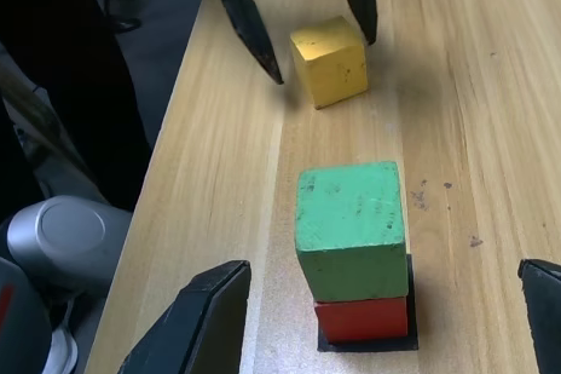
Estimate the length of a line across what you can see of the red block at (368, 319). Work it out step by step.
Actual span ≈ 3.9 cm
Edge pixels: (319, 323), (407, 317)
Span in pixels = √((407 - 319)² + (323 - 317)²) = 88 px
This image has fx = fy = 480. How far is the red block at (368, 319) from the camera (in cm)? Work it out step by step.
Distance from the camera = focal length × actual span / span in pixels = 480 × 3.9 / 88 = 21.3 cm
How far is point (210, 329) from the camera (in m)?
0.097
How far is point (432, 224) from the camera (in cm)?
26.2
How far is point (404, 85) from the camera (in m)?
0.333
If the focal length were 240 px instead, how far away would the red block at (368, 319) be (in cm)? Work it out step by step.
Distance from the camera = focal length × actual span / span in pixels = 240 × 3.9 / 88 = 10.6 cm
